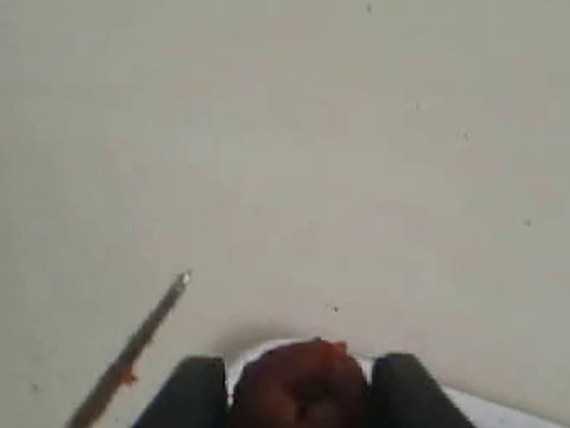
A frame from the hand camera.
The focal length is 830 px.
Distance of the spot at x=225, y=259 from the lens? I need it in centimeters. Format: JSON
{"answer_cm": 32.3}
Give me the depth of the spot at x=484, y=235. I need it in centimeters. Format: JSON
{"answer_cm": 27.8}
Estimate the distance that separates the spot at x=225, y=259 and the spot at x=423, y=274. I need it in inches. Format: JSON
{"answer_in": 3.2}
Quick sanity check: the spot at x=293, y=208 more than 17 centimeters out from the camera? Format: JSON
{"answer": true}
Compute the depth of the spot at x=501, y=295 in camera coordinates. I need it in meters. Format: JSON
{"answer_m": 0.270}
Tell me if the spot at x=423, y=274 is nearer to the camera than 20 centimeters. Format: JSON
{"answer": false}
